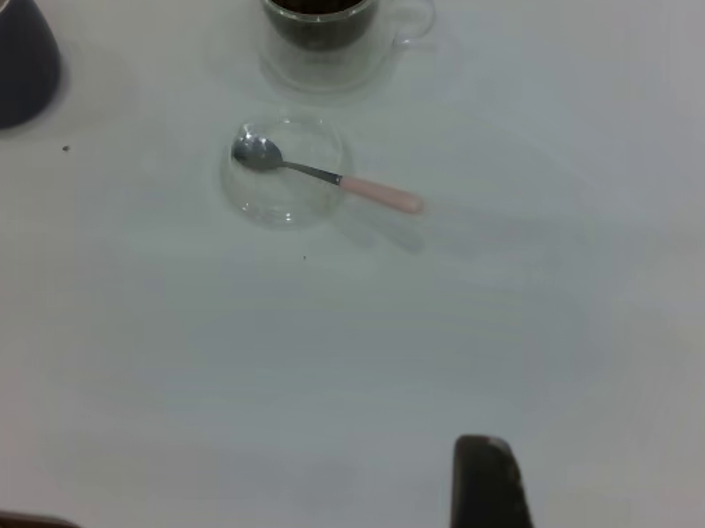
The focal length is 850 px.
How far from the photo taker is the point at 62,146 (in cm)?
56.9

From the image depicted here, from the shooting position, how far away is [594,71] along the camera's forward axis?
0.591 m

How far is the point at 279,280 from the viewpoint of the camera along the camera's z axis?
1.705 feet

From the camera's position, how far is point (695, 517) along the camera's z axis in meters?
0.449

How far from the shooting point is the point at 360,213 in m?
0.542

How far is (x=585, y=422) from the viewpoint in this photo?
47.4 cm

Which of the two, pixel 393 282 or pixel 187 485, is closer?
pixel 187 485

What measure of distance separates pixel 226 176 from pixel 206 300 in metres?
0.091

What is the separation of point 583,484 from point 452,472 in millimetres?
69

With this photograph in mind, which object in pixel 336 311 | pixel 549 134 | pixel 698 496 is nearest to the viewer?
pixel 698 496

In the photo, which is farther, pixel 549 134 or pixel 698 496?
pixel 549 134

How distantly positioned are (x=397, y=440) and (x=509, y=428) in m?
0.062

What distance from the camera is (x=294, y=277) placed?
0.521 m

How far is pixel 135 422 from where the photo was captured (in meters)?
0.478

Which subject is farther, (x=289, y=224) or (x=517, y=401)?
(x=289, y=224)

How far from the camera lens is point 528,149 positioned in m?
0.562

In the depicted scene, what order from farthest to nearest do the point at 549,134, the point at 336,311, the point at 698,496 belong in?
the point at 549,134, the point at 336,311, the point at 698,496

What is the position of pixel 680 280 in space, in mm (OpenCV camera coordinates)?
(196, 10, 514)

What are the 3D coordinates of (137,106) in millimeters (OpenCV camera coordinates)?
(-149, -109, 585)

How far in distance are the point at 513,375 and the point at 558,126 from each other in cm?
18.2

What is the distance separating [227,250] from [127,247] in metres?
0.063

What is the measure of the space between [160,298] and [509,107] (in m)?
0.264

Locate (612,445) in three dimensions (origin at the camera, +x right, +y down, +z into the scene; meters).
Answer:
(0.141, 0.099, 0.468)
